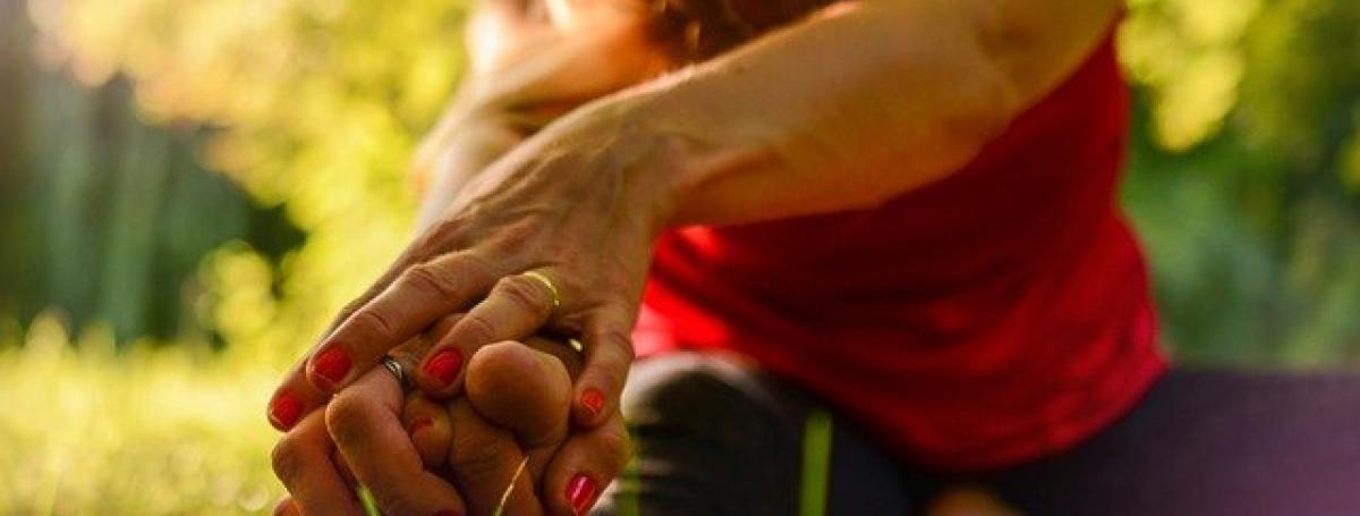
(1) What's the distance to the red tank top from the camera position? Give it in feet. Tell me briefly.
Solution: Estimated at 7.4 feet.
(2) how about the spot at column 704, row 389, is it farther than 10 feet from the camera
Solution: no
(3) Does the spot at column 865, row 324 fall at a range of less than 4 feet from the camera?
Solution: no
